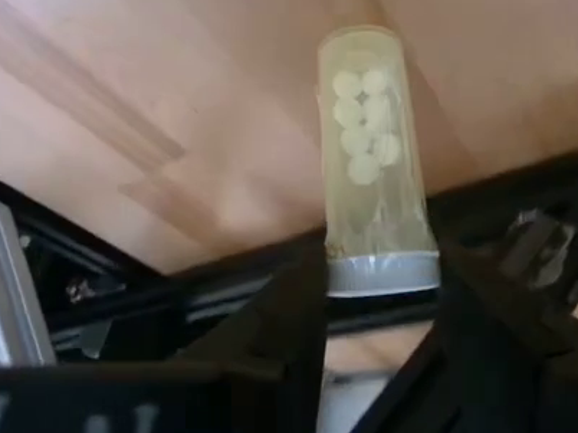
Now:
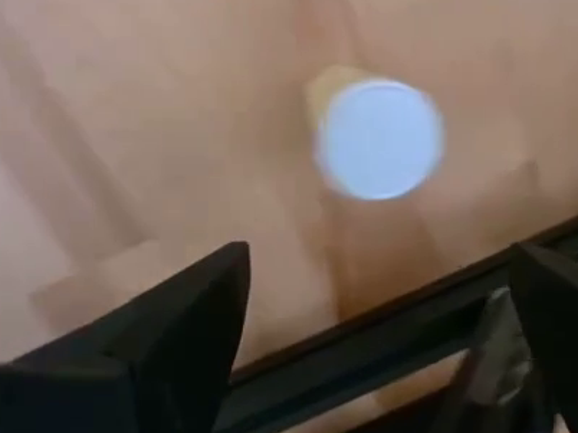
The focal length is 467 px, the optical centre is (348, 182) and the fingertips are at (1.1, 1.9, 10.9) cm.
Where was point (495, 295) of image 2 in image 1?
[521, 221]
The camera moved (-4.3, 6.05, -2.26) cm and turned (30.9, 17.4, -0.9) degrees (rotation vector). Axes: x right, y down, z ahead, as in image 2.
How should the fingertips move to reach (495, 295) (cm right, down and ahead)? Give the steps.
Match in image 1: (521, 221)
Lens distortion: small
With the camera's turn undone = (521, 221) rotated by (-30.9, -17.4, 0.9) degrees = (386, 507)
Disparity in y = 507 − 295 = 212 px
Pixels from centre = 507 − 182 = 325 px
Depth = (focal length × move down − pixels from centre × move ahead) / disparity = (467 × 6.05 − 325 × (-2.26)) / 212 = (2825.35 − (-734.5)) / 212 = 3559.85 / 212 = 16.8 cm
Right of the camera = (x − centre x) × depth / focal length = (495 − 348) × 16.8 / 467 = 5.3 cm
Down from the camera = (y − centre y) × depth / focal length = (295 − 182) × 16.8 / 467 = 4.1 cm
From the fingertips = (right, down, depth) − fingertips = (5.3, 4.1, 16.8) − (1.1, 1.9, 10.9) = (4.2, 2.2, 5.9) cm
Between the fingers? no
